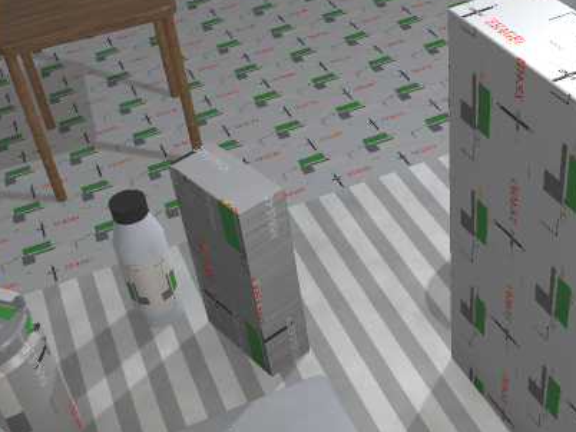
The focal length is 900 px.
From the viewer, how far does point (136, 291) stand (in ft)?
2.490

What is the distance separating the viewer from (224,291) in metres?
0.713

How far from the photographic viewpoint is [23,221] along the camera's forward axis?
233.6 centimetres

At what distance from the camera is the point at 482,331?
640 mm

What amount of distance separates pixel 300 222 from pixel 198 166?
223 millimetres

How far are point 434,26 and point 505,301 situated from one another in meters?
2.391

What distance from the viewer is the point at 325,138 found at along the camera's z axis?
245.8 centimetres

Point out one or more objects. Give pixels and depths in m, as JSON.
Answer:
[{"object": "jar", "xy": [2, 368], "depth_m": 0.604}, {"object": "bottle", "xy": [145, 261], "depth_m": 0.737}]

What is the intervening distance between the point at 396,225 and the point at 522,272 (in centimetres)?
30.3

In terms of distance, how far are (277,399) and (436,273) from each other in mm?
196

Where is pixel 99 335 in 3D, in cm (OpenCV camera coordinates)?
(-16.5, 10.5, 78.5)

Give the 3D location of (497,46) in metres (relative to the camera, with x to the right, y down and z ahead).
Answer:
(0.113, -0.091, 0.490)

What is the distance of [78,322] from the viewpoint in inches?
31.55

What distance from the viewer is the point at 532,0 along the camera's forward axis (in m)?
0.522

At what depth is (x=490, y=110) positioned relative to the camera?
0.521m
